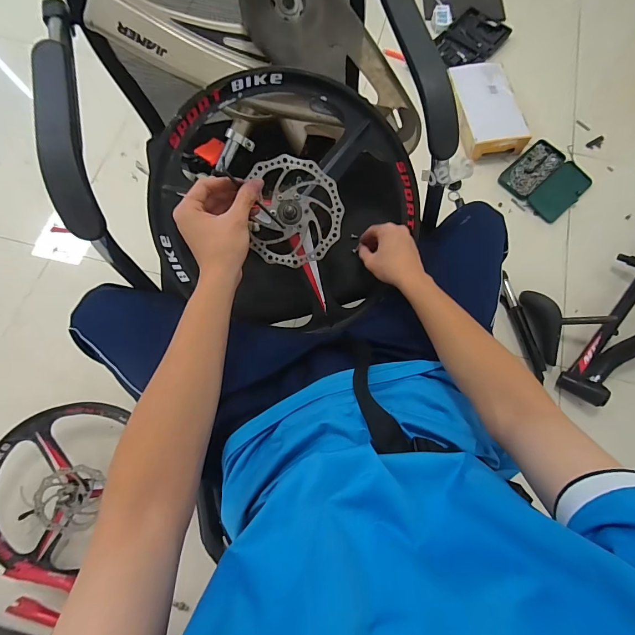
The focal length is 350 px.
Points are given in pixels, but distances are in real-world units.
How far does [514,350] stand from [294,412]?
0.856 metres

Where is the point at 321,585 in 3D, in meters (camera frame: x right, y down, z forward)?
(0.005, 0.189, 0.245)

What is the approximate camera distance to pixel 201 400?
0.358m

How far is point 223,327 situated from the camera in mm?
393

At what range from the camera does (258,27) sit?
0.535 metres

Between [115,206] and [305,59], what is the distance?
1.030 meters

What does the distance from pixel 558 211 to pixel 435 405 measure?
1.052 m

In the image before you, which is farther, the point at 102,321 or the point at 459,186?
the point at 459,186

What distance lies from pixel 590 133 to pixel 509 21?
0.591 meters

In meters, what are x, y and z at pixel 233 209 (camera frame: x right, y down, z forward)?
(-0.091, -0.122, 0.411)

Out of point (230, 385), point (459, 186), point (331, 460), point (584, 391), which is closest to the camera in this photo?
point (331, 460)

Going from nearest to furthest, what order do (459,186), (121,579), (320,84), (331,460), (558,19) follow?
(121,579) < (331,460) < (320,84) < (459,186) < (558,19)

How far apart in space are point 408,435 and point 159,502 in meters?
0.233

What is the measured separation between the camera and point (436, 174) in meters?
0.513

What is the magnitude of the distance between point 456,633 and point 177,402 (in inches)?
10.93

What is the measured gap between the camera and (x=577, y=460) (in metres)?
0.252

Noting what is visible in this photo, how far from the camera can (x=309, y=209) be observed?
0.517 metres

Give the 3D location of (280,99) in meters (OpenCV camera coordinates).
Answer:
(-0.052, -0.343, 0.563)

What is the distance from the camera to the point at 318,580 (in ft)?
0.821

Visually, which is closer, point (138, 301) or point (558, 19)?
point (138, 301)

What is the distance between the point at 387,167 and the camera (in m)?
0.560

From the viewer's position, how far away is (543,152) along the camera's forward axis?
1129 mm

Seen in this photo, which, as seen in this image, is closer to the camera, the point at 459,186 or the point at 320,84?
the point at 320,84
